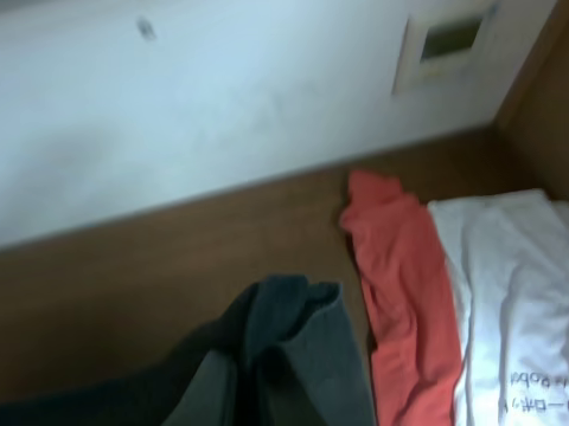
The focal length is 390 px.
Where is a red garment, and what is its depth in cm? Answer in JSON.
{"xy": [385, 219], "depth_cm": 62.7}
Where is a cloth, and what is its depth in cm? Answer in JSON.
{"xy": [264, 368], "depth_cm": 7.2}
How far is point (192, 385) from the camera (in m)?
0.066
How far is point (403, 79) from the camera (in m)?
0.608
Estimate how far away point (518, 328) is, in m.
0.516
